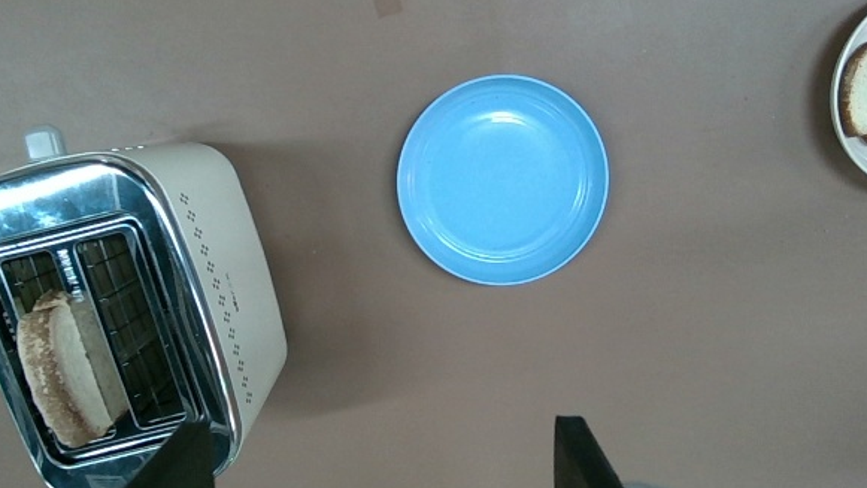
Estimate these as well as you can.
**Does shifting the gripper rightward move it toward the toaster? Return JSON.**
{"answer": false}

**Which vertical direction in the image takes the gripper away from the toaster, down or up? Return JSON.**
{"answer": "down"}

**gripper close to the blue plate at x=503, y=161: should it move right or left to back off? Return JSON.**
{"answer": "left"}

